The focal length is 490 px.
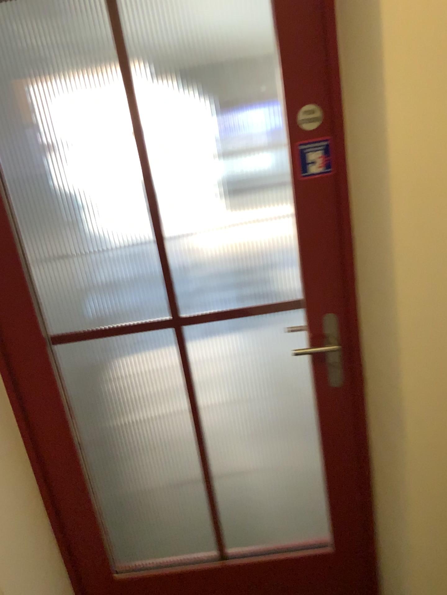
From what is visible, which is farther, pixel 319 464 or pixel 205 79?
pixel 319 464

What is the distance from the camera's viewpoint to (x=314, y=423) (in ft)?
8.61

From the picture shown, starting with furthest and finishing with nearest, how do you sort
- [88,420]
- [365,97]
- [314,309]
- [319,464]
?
1. [88,420]
2. [319,464]
3. [314,309]
4. [365,97]

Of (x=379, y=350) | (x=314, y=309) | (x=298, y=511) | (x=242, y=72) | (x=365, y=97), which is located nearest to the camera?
(x=365, y=97)

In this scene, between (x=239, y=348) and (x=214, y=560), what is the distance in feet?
5.15

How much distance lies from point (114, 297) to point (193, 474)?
4.61 ft

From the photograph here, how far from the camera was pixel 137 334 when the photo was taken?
5.33 feet

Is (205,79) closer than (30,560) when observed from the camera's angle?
Yes

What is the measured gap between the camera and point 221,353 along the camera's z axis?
10.3ft

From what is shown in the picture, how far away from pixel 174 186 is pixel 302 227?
0.36 meters

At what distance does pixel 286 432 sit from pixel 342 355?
144 centimetres

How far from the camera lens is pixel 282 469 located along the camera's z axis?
2422 millimetres

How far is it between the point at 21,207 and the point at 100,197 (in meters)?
0.21

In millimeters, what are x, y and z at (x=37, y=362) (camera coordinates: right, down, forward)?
(-539, 193, 1414)

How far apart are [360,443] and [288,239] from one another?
669 millimetres

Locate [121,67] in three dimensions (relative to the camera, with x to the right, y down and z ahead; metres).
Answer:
(-0.26, -0.58, 1.24)

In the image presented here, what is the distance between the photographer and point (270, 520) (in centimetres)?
214

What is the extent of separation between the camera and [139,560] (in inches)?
77.9

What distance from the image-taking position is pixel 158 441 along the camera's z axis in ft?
8.96

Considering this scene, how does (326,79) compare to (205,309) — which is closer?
(326,79)

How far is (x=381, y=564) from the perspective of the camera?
151 cm

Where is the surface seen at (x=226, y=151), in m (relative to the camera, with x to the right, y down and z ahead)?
(0.00, -0.38, 1.29)

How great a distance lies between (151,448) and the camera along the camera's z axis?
2.73m
